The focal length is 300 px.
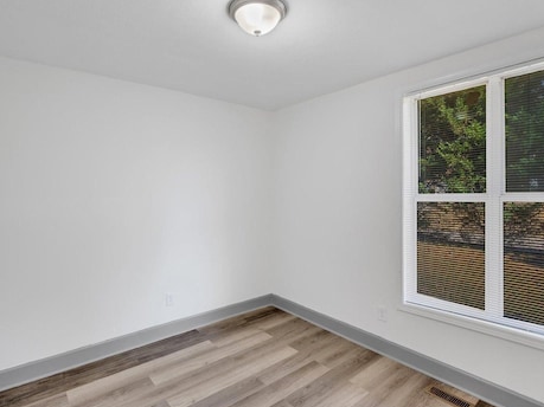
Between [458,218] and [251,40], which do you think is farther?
[458,218]

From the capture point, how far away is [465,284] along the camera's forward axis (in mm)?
2446

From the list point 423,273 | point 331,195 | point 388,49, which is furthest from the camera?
point 331,195

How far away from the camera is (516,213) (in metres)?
2.19

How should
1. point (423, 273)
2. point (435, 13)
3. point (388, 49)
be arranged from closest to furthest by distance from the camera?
point (435, 13)
point (388, 49)
point (423, 273)

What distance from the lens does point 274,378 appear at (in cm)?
246

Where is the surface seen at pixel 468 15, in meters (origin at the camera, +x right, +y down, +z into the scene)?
(1.16, -1.12, 1.82)

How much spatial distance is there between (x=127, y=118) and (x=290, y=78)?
62.2 inches

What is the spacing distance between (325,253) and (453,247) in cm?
122

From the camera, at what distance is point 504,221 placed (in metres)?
2.24

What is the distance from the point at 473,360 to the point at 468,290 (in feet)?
1.60

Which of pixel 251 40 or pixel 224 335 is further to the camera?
pixel 224 335

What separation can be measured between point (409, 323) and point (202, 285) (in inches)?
81.1

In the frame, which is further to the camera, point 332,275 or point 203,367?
point 332,275

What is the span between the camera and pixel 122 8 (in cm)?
162

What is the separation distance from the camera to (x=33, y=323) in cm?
231

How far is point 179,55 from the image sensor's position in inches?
87.4

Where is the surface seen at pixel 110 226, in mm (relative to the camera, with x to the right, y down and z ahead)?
(-1476, 207, 2670)

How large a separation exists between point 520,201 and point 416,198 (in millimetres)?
695

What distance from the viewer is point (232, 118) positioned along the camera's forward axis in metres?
3.56

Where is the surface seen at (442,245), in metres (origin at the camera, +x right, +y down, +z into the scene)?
(1.40, 0.34, 2.57)

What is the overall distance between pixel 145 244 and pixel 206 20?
6.77 feet

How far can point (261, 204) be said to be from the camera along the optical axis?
3.91m
